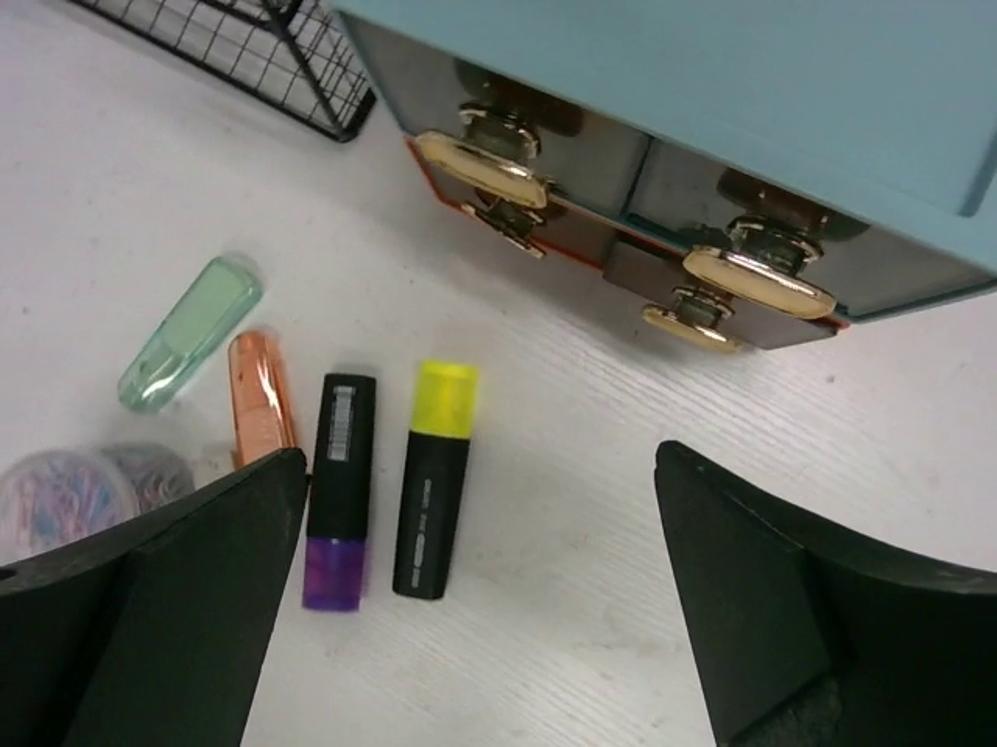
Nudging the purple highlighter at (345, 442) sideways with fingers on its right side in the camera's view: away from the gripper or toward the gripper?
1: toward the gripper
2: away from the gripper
2: away from the gripper

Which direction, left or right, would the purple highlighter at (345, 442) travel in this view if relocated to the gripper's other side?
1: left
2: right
2: right

